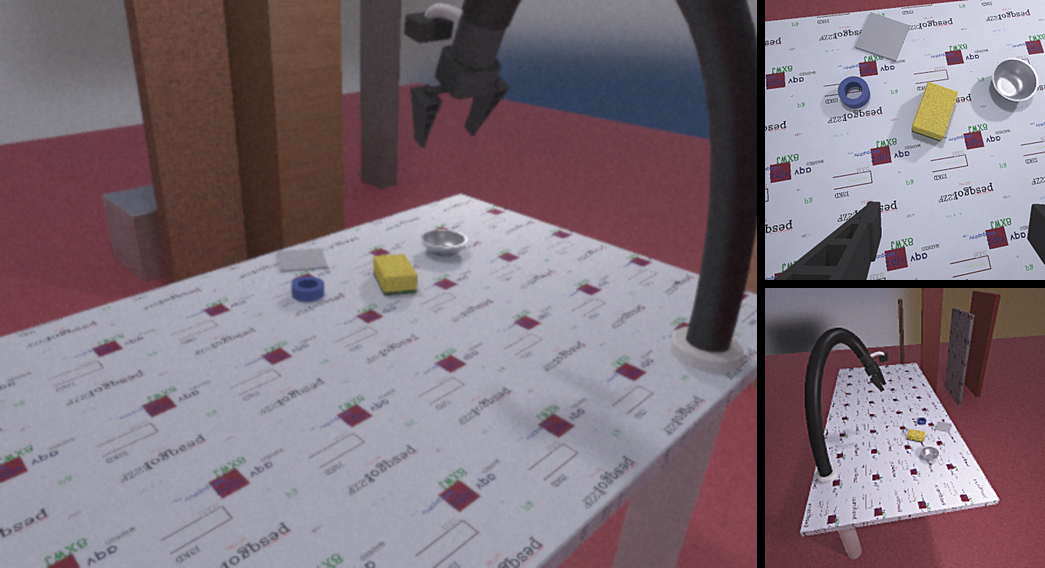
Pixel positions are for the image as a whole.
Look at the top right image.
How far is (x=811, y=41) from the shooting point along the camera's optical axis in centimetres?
45.1

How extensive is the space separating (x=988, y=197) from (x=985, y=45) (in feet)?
0.962

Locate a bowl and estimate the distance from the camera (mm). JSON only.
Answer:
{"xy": [1014, 80], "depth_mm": 432}

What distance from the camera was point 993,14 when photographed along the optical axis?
46.8 cm

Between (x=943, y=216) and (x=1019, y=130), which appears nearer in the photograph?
(x=943, y=216)

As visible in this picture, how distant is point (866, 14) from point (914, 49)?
0.123m

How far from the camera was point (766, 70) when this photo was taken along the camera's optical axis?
1.434 feet

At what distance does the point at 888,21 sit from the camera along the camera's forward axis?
458mm

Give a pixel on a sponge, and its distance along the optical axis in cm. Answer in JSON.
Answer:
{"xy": [934, 112], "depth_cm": 38.5}

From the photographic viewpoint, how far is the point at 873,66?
1.444 ft

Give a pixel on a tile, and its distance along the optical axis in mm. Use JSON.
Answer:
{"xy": [882, 36], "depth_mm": 450}

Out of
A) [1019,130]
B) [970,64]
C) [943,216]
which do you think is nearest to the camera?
[943,216]

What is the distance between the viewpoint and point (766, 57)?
443mm

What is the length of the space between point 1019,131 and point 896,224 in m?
0.273

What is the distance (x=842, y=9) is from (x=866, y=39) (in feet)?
3.502

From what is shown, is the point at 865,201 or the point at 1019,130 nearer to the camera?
the point at 865,201

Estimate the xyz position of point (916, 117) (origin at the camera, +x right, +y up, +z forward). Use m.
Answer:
(0.019, 0.037, 0.383)

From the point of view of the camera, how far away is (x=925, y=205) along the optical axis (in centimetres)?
38.4

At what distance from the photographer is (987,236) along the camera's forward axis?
0.373 meters

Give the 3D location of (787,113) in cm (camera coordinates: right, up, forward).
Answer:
(-20.6, 4.6, 41.9)
